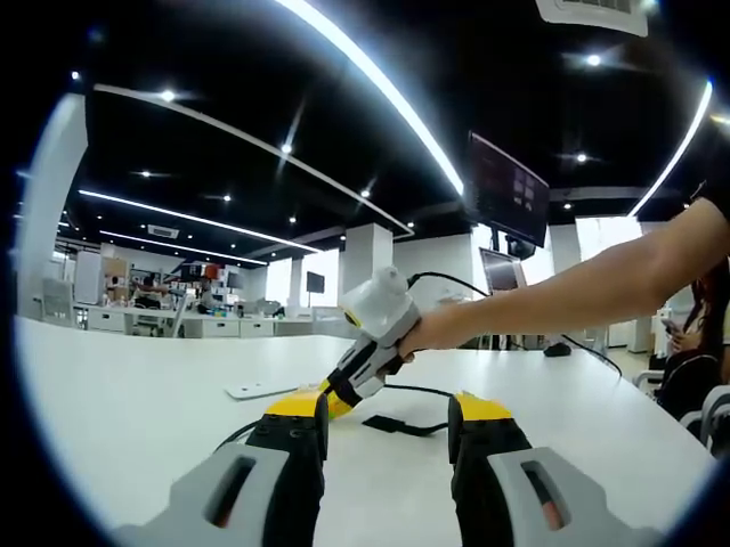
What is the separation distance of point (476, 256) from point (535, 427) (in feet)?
15.083

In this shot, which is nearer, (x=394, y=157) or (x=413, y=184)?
(x=394, y=157)

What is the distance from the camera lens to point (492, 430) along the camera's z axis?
6.6cm

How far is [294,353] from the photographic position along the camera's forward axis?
66.7 cm

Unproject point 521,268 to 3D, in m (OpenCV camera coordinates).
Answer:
(0.664, -0.063, 1.033)

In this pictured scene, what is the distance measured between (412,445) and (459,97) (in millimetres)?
2600

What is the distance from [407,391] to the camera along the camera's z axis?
0.385 meters

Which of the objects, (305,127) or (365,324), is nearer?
(365,324)

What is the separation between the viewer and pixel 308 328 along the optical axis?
8.654 ft

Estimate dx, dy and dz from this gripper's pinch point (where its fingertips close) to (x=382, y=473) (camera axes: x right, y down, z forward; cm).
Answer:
(0.1, 11.3, 3.3)

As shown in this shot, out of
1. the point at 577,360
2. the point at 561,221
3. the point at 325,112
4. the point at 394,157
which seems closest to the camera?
the point at 577,360

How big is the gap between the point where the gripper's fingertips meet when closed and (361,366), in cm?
16.8

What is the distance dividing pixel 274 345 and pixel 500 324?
2.486 ft

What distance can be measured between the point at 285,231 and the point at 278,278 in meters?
1.571

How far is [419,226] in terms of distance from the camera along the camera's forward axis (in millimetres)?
4765

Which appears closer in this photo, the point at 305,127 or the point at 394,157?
the point at 305,127

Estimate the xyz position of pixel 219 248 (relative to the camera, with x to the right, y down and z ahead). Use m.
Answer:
(-4.608, -0.906, 5.525)

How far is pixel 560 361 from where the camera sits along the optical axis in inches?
18.80

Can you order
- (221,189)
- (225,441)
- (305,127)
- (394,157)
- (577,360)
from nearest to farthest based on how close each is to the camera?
1. (225,441)
2. (577,360)
3. (305,127)
4. (394,157)
5. (221,189)

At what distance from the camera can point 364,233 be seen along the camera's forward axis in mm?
4598

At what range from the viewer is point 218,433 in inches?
6.71

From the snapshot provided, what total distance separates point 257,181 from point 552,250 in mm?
5440

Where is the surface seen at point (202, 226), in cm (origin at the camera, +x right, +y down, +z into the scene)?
(-426.6, -129.4, 433.4)

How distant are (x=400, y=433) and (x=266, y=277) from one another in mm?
6889

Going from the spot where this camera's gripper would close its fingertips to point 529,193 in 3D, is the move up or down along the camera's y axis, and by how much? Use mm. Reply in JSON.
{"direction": "up", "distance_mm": 459}

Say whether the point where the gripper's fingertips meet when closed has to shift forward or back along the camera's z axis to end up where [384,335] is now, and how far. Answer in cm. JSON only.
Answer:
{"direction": "forward", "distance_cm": 12.2}

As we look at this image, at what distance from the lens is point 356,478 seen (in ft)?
0.487
